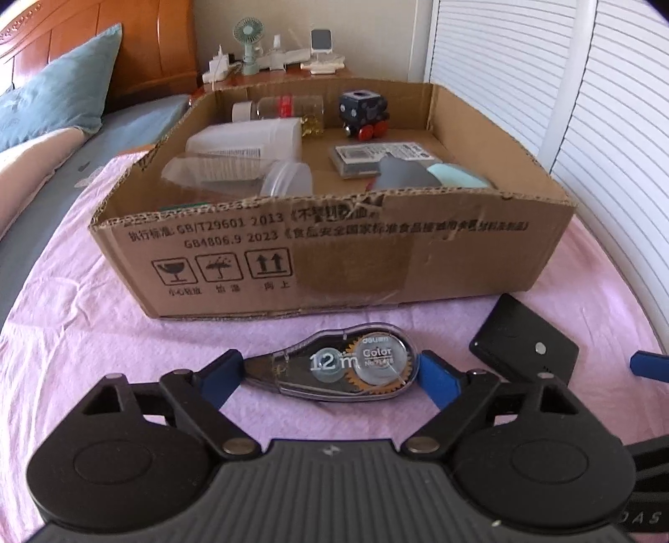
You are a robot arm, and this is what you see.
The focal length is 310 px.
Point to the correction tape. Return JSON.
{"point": [347, 368]}

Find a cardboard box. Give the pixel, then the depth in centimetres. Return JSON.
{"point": [418, 259], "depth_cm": 14.3}

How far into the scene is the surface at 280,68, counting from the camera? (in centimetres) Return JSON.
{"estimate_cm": 82.9}

